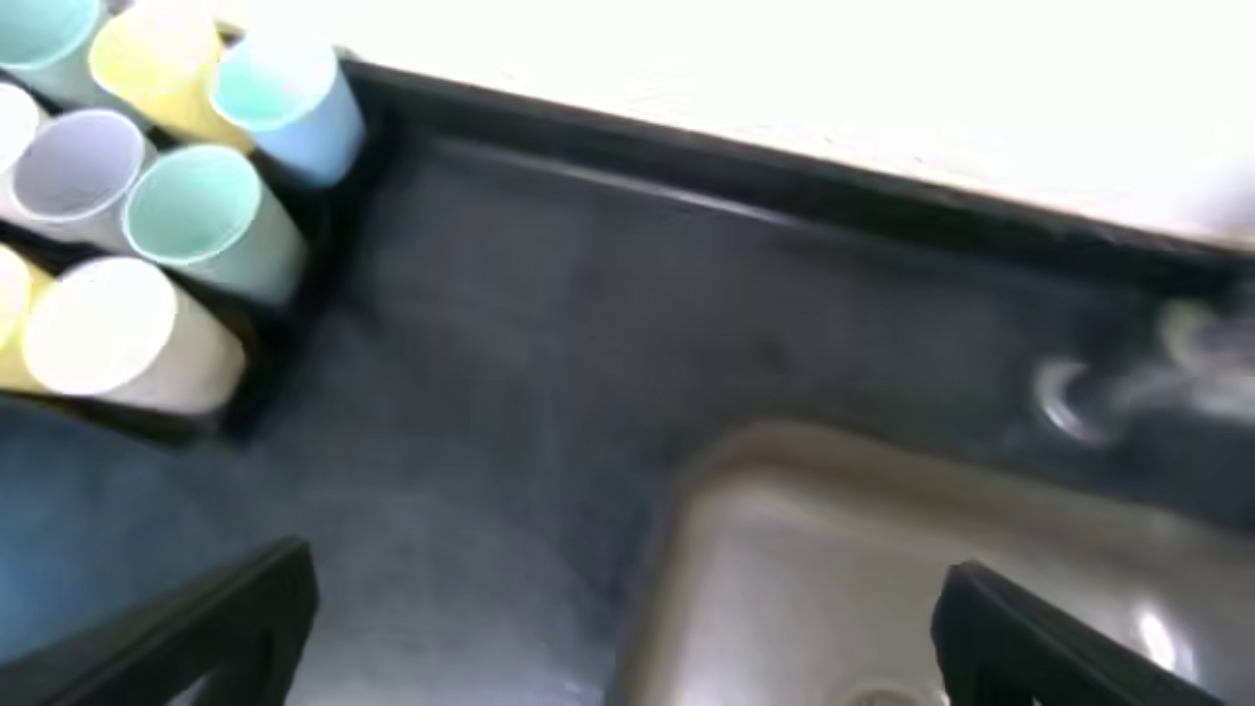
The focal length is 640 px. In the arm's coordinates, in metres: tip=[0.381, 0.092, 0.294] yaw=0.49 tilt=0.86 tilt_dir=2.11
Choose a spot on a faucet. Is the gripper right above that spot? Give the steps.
Faucet: pixel (1187, 371)
Where the gripper would land: (652, 592)
Error right in the image: about 0.275 m
Error up in the image: about 0.113 m
Image right, in the arm's axes = (cos(yaw), sin(yaw)) = (cos(0.49), sin(0.49)) = (0.882, 0.471)
Image up, in the arm's axes = (-sin(yaw), cos(yaw)) = (-0.471, 0.882)
Move = error right * image right + error up * image up = 0.275 * (0.882, 0.471) + 0.113 * (-0.471, 0.882) = (0.189, 0.229) m
New position = tip + move = (0.381, 0.092) + (0.189, 0.229) = (0.570, 0.321) m
Length of the move = sqrt(0.189^2 + 0.229^2) = 0.297 m
Lined up (within 0.02 m)? 0.297 >= 0.02, so no
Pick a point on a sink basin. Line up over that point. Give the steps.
Sink basin: pixel (826, 522)
Where the gripper would land: (652, 592)
Error right in the image: about 0.100 m
Error up in the image: about 0.041 m
Image right, in the arm's axes = (cos(yaw), sin(yaw)) = (cos(0.49), sin(0.49)) = (0.882, 0.471)
Image up, in the arm's axes = (-sin(yaw), cos(yaw)) = (-0.471, 0.882)
Move = error right * image right + error up * image up = 0.100 * (0.882, 0.471) + 0.041 * (-0.471, 0.882) = (0.069, 0.083) m
New position = tip + move = (0.381, 0.092) + (0.069, 0.083) = (0.450, 0.175) m
Length of the move = sqrt(0.069^2 + 0.083^2) = 0.108 m
Lined up already (within 0.02 m)? 0.108 >= 0.02, so no
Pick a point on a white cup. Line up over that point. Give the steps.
White cup: pixel (128, 346)
Where the gripper would land: (652, 592)
Error right in the image: about -0.274 m
Error up in the image: about 0.110 m
Image right, in the arm's axes = (cos(yaw), sin(yaw)) = (cos(0.49), sin(0.49)) = (0.882, 0.471)
Image up, in the arm's axes = (-sin(yaw), cos(yaw)) = (-0.471, 0.882)
Move = error right * image right + error up * image up = -0.274 * (0.882, 0.471) + 0.110 * (-0.471, 0.882) = (-0.293, -0.032) m
New position = tip + move = (0.381, 0.092) + (-0.293, -0.032) = (0.088, 0.060) m
Length of the move = sqrt((-0.293)^2 + (-0.032)^2) = 0.295 m
Lined up already (within 0.02 m)? 0.295 >= 0.02, so no
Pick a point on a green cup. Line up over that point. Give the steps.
Green cup: pixel (206, 222)
Where the gripper would land: (652, 592)
Error right in the image: about -0.264 m
Error up in the image: about 0.195 m
Image right, in the arm's axes = (cos(yaw), sin(yaw)) = (cos(0.49), sin(0.49)) = (0.882, 0.471)
Image up, in the arm's axes = (-sin(yaw), cos(yaw)) = (-0.471, 0.882)
Move = error right * image right + error up * image up = -0.264 * (0.882, 0.471) + 0.195 * (-0.471, 0.882) = (-0.325, 0.048) m
New position = tip + move = (0.381, 0.092) + (-0.325, 0.048) = (0.056, 0.140) m
Length of the move = sqrt((-0.325)^2 + 0.048^2) = 0.329 m
Lined up already (within 0.02 m)? 0.329 >= 0.02, so no
